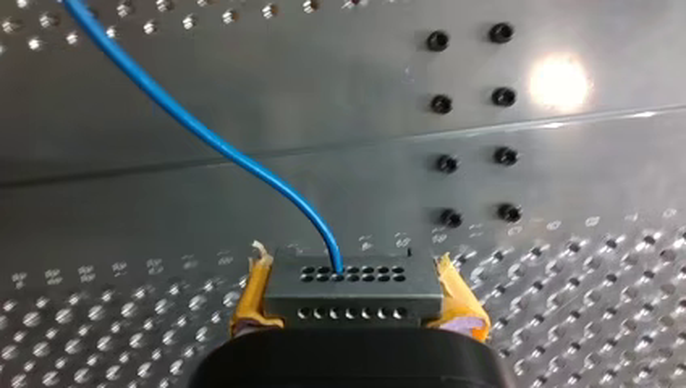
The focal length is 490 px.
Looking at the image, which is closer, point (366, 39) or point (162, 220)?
point (366, 39)

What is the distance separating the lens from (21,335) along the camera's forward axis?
0.947ft

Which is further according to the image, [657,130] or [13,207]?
[13,207]

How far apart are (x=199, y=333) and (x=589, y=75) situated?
0.25 metres

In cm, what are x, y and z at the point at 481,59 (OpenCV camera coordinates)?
(6.7, -7.3, 23.9)

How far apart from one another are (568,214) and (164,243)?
21.9cm

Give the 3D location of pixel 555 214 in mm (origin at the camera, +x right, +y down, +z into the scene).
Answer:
(111, 4, 259)

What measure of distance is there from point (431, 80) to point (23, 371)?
29.3 centimetres

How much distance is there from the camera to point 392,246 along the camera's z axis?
26.6 cm

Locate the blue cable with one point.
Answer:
(203, 134)

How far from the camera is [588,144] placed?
24.8 centimetres

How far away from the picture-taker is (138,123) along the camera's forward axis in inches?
9.97

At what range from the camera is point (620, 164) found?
25.1 cm

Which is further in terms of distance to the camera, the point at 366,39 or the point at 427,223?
the point at 427,223

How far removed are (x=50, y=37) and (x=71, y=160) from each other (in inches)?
2.44

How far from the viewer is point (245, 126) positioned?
25.2cm

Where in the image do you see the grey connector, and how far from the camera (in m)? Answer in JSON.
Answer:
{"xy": [356, 304], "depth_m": 0.110}

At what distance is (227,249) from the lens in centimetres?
27.0

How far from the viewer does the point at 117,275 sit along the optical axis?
0.28 m
